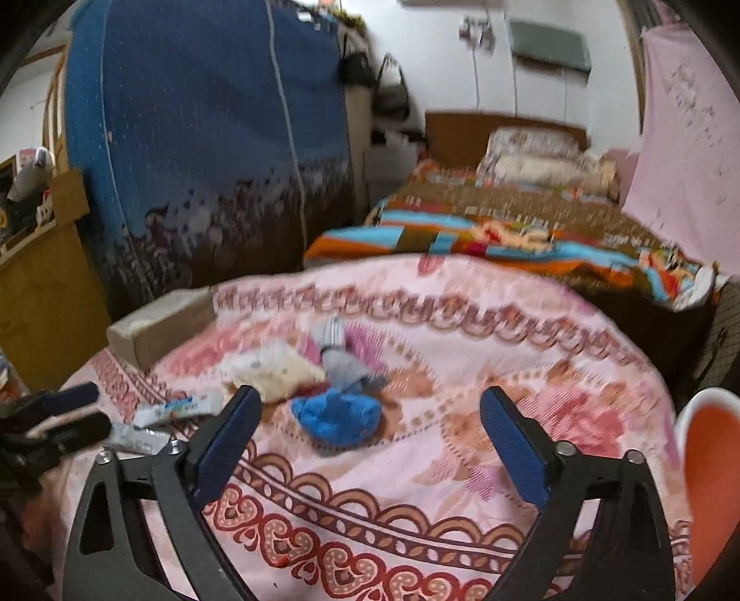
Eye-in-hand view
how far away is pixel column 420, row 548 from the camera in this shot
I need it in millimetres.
Depth: 87 millimetres.
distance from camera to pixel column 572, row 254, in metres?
It's roughly 0.545 metres from the lens.
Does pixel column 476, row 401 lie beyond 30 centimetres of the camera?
nope
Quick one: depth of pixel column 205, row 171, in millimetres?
Close to 696 millimetres.
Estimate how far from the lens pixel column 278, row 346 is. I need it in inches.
Looks like 8.4 inches.
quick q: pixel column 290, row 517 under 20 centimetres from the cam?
yep
